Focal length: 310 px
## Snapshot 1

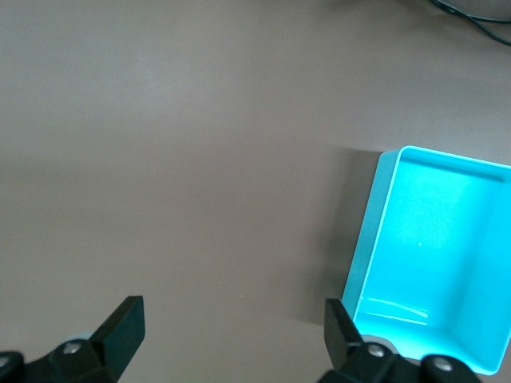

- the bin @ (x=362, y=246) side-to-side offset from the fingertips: 0.193 meters to the right.
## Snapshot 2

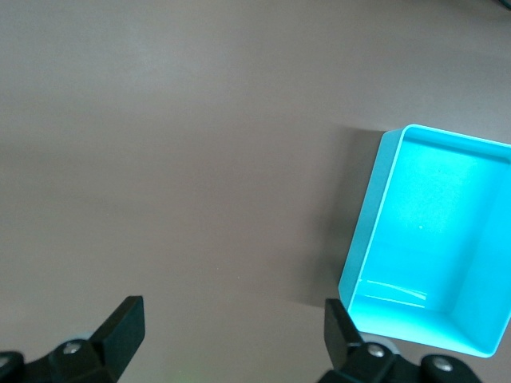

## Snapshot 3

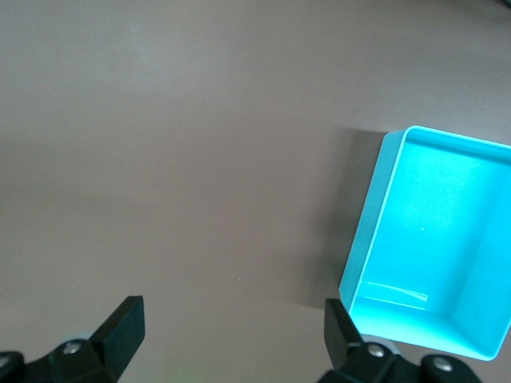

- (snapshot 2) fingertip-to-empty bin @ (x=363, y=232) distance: 0.382 meters.
